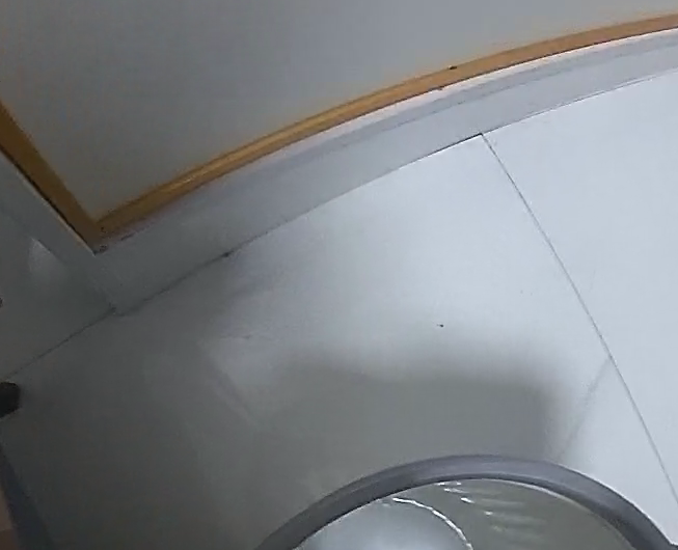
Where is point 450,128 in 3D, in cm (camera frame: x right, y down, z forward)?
(6.9, -9.7, 40.1)

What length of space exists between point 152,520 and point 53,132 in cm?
25.4

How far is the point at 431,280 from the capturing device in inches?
16.51

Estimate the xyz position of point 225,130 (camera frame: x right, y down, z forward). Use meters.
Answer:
(-0.049, -0.066, 0.278)

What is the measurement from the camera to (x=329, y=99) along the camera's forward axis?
0.974ft

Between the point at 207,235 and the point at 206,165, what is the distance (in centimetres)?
7.1

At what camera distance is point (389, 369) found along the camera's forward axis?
1.322 feet

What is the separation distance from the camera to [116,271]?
13.05 inches

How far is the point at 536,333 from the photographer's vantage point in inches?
16.51

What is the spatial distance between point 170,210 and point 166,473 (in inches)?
6.75

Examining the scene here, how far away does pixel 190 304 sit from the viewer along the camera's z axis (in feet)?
1.312

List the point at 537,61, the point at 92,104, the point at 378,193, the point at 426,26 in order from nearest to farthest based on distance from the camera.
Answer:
the point at 92,104
the point at 426,26
the point at 537,61
the point at 378,193

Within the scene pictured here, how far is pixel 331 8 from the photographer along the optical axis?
230 millimetres

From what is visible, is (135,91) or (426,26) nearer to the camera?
(135,91)

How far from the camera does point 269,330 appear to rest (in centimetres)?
40.1

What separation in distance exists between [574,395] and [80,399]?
328 mm

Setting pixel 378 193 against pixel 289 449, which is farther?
pixel 378 193

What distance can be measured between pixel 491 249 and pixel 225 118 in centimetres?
22.5

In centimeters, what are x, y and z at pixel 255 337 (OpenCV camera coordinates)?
(-5.2, 3.9, 39.9)

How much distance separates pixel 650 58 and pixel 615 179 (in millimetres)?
101

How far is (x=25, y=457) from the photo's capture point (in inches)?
14.36

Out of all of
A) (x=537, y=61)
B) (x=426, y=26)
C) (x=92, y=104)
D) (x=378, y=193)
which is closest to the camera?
(x=92, y=104)

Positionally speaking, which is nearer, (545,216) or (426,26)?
(426,26)
